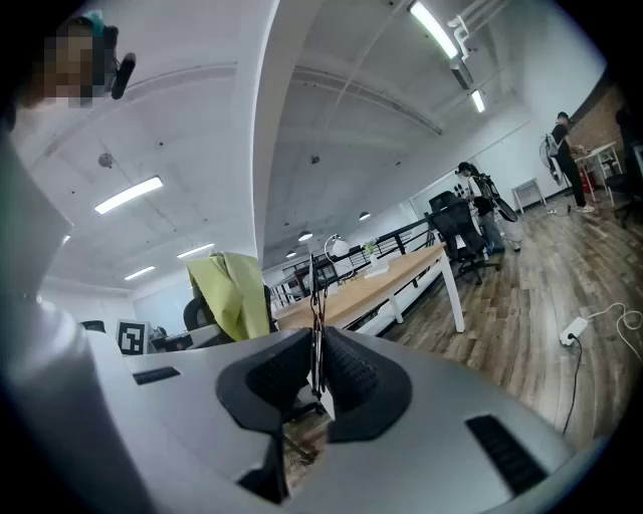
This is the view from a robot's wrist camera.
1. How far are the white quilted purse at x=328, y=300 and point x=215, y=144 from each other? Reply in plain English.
I don't see the white quilted purse anywhere in the frame.
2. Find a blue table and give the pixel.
The camera can't see the blue table from here.
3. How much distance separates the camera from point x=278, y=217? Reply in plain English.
15.7 feet from the camera.
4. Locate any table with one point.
x=392, y=281
